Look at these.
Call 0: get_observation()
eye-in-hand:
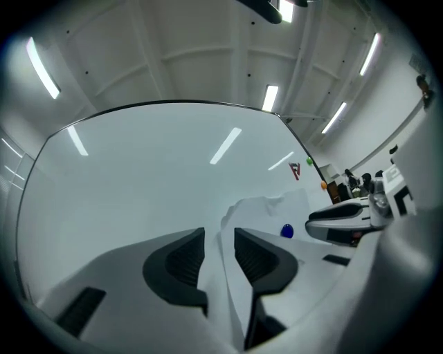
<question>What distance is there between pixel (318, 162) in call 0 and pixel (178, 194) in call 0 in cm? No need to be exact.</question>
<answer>Looks like 415 centimetres.</answer>
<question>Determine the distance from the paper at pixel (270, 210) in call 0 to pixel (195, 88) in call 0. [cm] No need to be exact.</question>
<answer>Approximately 278 centimetres.</answer>
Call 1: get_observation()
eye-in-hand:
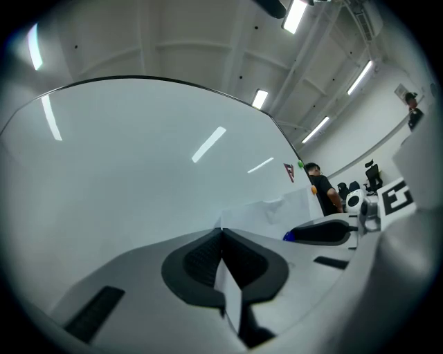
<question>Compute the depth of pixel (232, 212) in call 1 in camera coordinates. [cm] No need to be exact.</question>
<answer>Approximately 13 centimetres.</answer>
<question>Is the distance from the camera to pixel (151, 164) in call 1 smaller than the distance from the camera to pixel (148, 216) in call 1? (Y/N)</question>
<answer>N</answer>
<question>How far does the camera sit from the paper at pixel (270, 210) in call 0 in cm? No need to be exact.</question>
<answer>19 centimetres or so.</answer>
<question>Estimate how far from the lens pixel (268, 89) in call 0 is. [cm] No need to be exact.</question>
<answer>Maybe 130 centimetres.</answer>
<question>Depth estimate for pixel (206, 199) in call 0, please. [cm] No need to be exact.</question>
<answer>17 centimetres, roughly.</answer>
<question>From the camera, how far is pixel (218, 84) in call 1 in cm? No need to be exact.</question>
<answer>The depth is 189 centimetres.</answer>
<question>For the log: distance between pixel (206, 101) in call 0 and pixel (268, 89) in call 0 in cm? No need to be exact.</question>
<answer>Straight line: 167 centimetres.</answer>
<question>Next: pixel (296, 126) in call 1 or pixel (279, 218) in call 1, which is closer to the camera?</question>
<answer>Going with pixel (279, 218) in call 1.</answer>
